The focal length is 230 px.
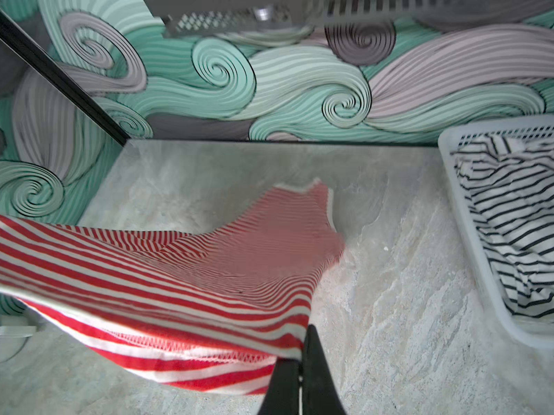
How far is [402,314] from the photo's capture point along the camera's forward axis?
0.40 metres

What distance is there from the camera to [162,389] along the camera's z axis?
17.15 inches

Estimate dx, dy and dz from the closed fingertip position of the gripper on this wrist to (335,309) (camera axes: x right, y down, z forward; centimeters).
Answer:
(10.2, 12.6, 33.0)

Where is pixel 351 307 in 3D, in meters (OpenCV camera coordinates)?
(0.138, 0.172, 0.420)

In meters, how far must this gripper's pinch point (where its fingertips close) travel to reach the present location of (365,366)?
0.37

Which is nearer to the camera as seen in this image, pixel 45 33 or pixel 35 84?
pixel 45 33

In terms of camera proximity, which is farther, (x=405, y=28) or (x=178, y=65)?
(x=178, y=65)

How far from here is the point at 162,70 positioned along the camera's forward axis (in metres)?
0.58

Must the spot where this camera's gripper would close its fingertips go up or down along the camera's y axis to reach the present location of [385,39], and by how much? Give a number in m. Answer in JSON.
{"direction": "up", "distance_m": 0.337}

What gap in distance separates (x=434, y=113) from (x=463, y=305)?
37.7cm

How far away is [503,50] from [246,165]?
0.55 metres

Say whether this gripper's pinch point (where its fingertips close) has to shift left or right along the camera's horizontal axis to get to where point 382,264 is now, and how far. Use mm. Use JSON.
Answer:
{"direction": "right", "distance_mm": 198}

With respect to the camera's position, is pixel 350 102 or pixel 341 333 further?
pixel 350 102

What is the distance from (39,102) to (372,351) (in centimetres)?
92.6

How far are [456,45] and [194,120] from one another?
63.6 centimetres

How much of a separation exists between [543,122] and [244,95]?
2.028 ft

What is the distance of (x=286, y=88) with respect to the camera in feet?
1.77

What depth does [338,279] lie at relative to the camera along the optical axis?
0.45 m

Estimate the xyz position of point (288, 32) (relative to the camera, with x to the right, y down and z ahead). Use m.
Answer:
(0.024, -0.315, 0.443)

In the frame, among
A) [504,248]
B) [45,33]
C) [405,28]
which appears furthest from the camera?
[45,33]

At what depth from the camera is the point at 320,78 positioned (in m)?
0.50

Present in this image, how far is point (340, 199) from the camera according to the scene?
0.52 m

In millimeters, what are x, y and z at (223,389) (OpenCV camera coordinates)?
(-19, 60, 86)

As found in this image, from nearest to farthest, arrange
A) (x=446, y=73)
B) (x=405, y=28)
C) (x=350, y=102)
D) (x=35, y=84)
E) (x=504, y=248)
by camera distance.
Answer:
1. (x=504, y=248)
2. (x=405, y=28)
3. (x=446, y=73)
4. (x=350, y=102)
5. (x=35, y=84)

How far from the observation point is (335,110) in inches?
21.80

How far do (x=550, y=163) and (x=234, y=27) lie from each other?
605 mm

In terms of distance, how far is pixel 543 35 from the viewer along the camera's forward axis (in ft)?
1.10
